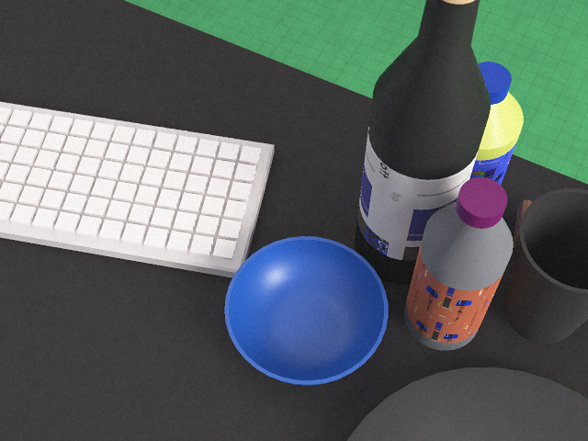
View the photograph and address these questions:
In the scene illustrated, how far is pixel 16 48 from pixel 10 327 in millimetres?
297

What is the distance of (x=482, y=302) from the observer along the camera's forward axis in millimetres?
597

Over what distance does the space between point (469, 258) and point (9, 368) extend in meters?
0.357

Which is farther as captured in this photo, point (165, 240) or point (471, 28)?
point (165, 240)

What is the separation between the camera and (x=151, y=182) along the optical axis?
72.1 cm

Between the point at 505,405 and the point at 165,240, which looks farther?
the point at 165,240

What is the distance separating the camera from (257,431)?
62.6cm

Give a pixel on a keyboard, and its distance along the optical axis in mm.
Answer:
(130, 189), 717 mm

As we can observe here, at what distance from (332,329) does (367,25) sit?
4.035 ft

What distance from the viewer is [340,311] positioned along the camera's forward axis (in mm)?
672

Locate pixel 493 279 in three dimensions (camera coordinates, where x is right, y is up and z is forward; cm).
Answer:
(13.3, -4.0, 56.9)

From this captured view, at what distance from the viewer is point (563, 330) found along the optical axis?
24.91 inches

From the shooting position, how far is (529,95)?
1687mm

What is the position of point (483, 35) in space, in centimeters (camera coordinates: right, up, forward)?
(39.3, 38.4, 177.0)

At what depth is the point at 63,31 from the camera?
32.84 inches

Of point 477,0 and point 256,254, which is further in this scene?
point 256,254

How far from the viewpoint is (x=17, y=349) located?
0.660 meters

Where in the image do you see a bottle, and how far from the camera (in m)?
[459, 266], 0.555 m

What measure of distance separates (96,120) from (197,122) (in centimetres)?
9.0
